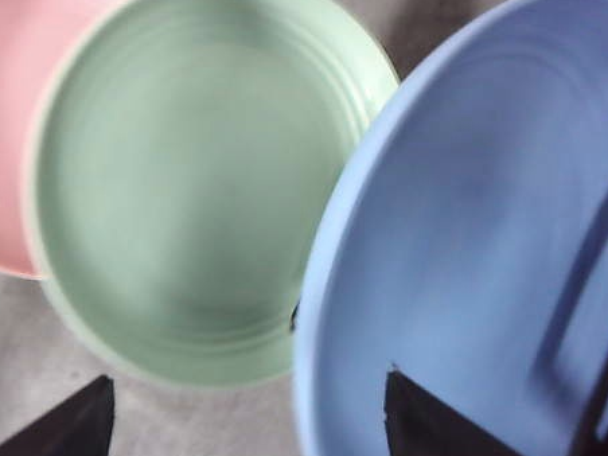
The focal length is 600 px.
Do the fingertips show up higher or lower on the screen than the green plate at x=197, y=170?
Lower.

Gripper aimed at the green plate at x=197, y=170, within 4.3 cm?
Yes.

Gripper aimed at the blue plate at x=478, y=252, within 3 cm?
No.

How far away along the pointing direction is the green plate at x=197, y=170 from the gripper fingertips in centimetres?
Approximately 18.8 cm.

